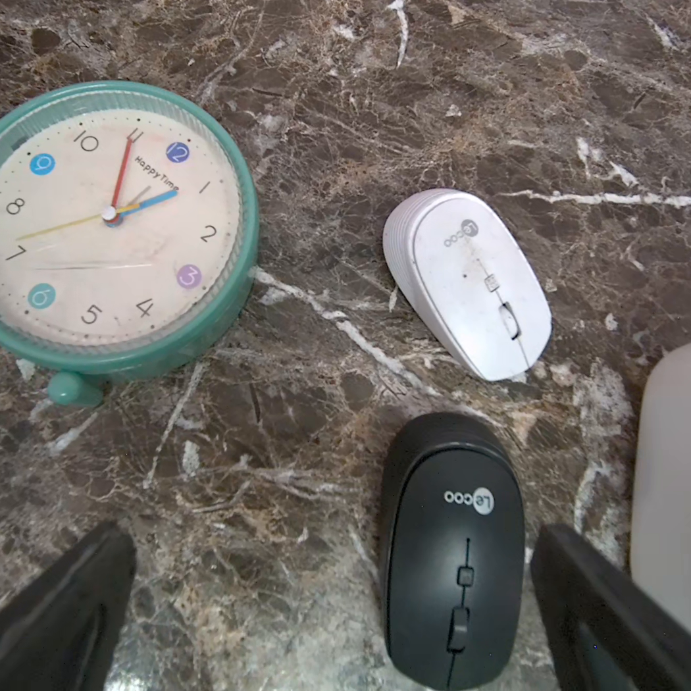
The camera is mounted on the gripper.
The sideways and vertical offset from the gripper's axis to the black mouse at <453, 551> is 4.6 cm right and 7.2 cm down.
To be level with the black mouse at <453, 551>, the gripper must still advance 4.8 cm.
